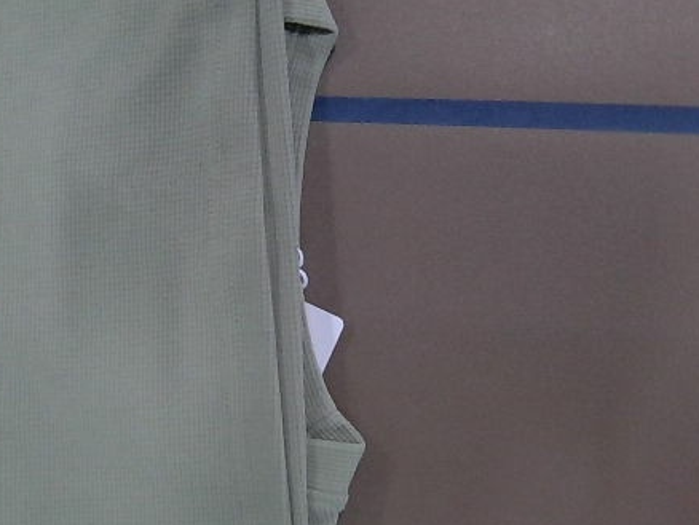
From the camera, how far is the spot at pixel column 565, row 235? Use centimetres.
28.0
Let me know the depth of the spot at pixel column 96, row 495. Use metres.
0.279
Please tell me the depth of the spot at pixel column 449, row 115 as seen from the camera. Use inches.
11.3
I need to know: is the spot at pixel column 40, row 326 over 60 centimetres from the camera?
no
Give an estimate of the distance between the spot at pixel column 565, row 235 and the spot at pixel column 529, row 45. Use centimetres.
7.3
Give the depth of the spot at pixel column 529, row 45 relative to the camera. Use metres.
0.287
